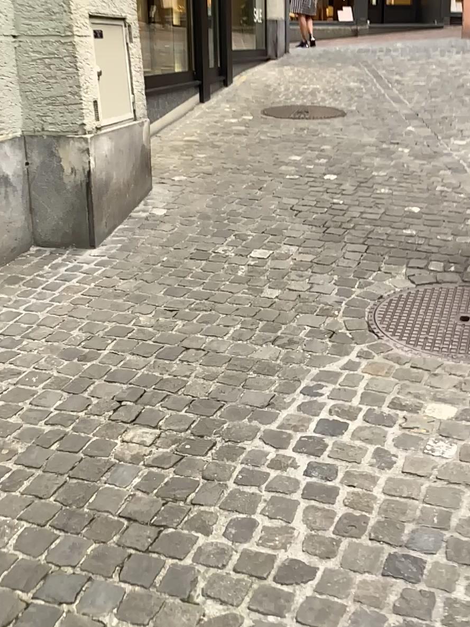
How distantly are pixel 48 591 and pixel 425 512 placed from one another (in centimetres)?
92

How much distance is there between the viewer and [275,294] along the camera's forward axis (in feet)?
11.3

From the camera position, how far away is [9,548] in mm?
2113

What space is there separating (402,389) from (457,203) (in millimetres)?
2154

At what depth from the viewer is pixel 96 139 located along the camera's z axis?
13.7 ft

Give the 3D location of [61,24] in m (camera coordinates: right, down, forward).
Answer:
(-0.81, -1.35, 3.90)

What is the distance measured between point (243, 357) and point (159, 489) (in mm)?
763

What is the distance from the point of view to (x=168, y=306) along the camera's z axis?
340 cm

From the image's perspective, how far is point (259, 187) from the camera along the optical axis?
486 centimetres

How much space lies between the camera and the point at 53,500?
228 cm

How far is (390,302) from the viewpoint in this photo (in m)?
3.34

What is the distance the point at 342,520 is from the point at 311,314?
1.25 meters

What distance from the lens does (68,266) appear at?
3857mm

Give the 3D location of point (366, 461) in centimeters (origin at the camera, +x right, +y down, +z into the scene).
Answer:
(36, 40, 235)

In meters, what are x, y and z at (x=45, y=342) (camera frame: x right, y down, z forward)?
(-0.70, 0.10, 3.16)

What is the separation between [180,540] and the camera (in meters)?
2.11
